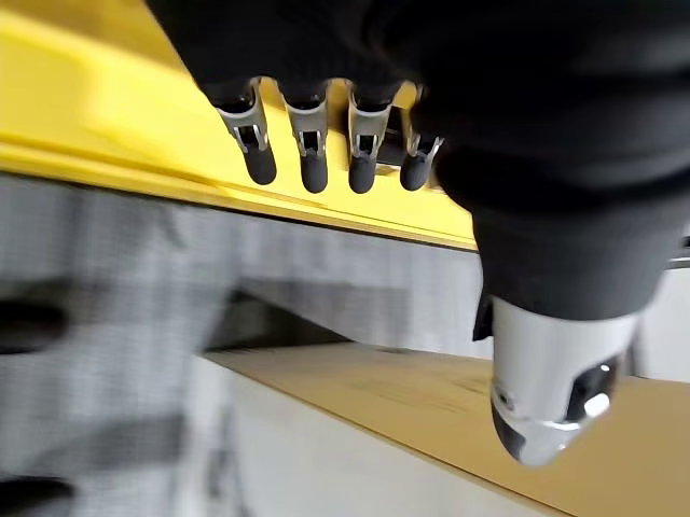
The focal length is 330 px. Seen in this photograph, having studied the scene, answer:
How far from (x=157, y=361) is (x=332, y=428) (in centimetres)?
41.4

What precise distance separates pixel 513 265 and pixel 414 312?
859 mm

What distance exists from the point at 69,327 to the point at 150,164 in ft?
0.942

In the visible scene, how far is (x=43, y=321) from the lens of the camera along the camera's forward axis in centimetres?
45.3

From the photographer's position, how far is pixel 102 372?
48.2 cm

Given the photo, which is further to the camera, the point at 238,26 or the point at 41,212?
the point at 41,212

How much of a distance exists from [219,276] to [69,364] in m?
0.241

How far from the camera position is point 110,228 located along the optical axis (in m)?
0.517

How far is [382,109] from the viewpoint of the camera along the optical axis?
128 mm

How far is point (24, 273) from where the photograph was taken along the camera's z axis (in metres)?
0.452

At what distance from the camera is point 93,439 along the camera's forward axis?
18.35 inches

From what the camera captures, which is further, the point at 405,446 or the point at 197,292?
the point at 197,292

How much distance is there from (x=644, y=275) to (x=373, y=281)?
0.767 m

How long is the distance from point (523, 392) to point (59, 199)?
2.109ft

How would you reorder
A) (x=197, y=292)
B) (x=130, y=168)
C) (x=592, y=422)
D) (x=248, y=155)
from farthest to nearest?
1. (x=197, y=292)
2. (x=130, y=168)
3. (x=592, y=422)
4. (x=248, y=155)

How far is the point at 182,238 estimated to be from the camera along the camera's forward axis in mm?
570

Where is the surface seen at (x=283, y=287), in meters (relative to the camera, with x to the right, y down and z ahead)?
(-0.148, 0.044, 0.668)

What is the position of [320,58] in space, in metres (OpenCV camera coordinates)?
(-0.007, -0.044, 0.070)

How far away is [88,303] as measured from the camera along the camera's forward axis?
48.5 centimetres

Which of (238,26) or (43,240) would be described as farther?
(43,240)

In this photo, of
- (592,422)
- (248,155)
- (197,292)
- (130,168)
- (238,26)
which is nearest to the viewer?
(238,26)

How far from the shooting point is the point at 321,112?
0.444ft

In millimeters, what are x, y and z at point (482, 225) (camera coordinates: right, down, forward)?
(25, -8, 64)
